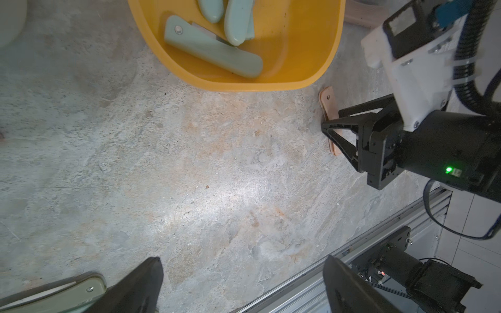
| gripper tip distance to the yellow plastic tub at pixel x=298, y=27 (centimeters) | 21.1 |
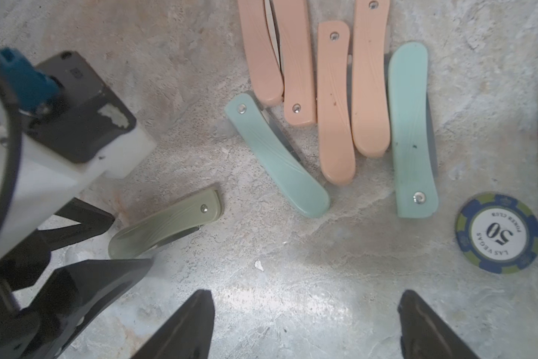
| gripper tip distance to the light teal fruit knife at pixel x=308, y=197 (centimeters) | 6.9 |
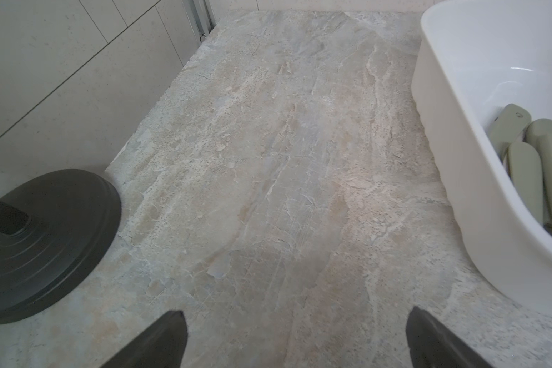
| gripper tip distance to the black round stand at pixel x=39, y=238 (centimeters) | 19.8 |
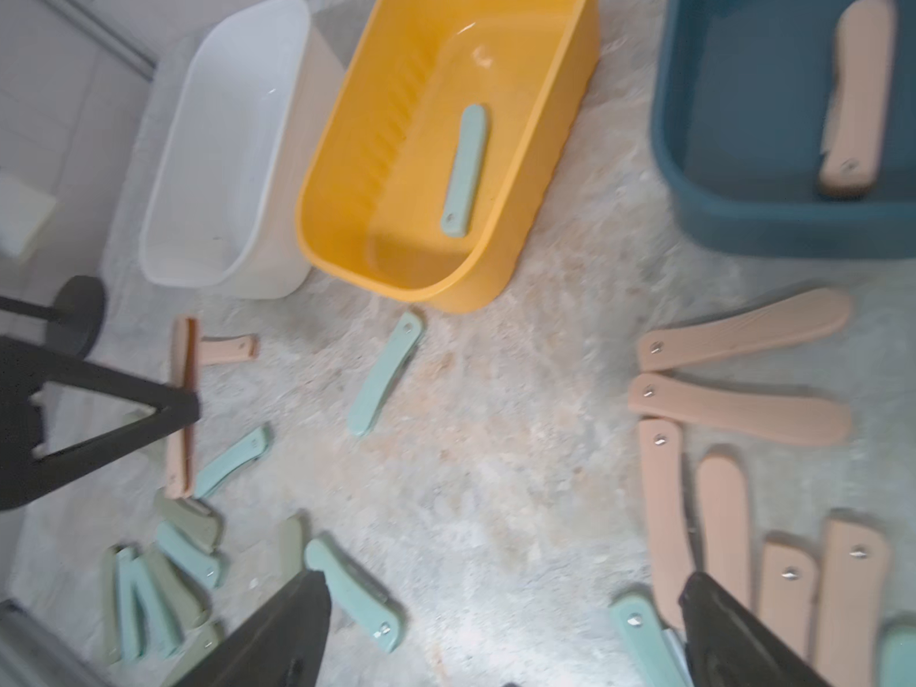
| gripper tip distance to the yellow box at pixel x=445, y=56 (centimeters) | 38.3 |
